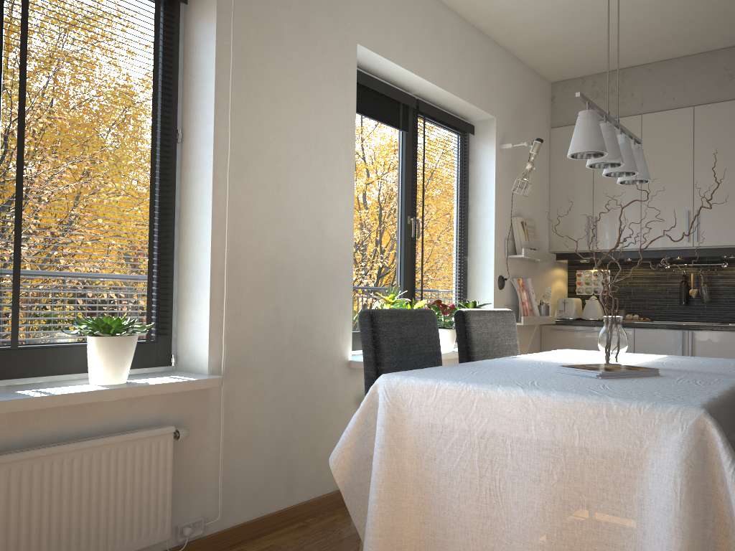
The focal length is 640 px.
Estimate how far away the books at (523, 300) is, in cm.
464.3
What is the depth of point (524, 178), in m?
4.325
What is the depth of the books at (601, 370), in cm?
211.2
